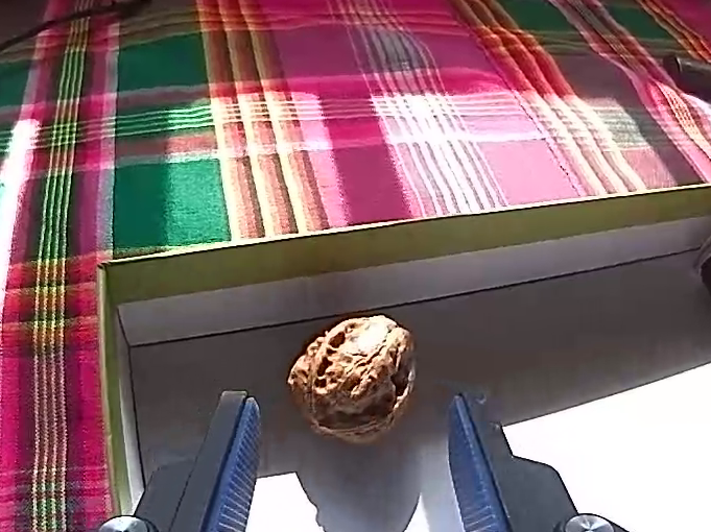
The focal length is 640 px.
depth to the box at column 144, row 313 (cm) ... 15.6
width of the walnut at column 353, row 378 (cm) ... 2.7
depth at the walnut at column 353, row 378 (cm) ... 14.1
